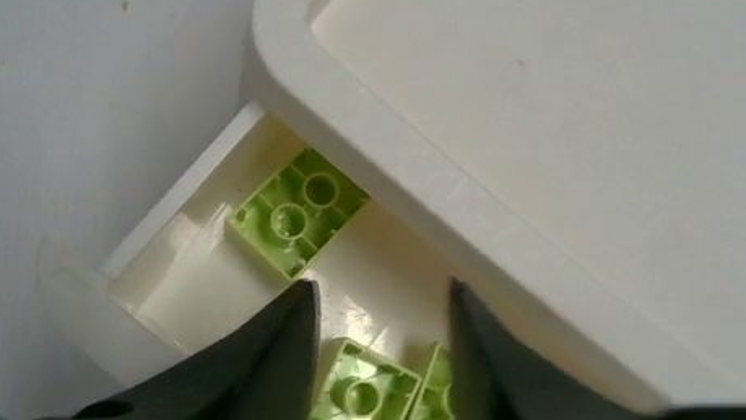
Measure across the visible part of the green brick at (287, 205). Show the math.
True span ≈ 3.0 cm
Edge pixels: (265, 184), (327, 241)
Span in pixels = √((327 - 265)² + (241 - 184)²) = 84 px
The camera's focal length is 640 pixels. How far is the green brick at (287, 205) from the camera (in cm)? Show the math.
Depth = focal length · true span / span in pixels = 640 · 3.0 / 84 = 22.9 cm
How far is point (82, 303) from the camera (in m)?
0.160
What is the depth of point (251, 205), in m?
0.221
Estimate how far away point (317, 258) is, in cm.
22.5
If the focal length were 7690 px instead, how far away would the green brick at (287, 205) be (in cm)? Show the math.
Depth = focal length · true span / span in pixels = 7690 · 3.0 / 84 = 274.6 cm
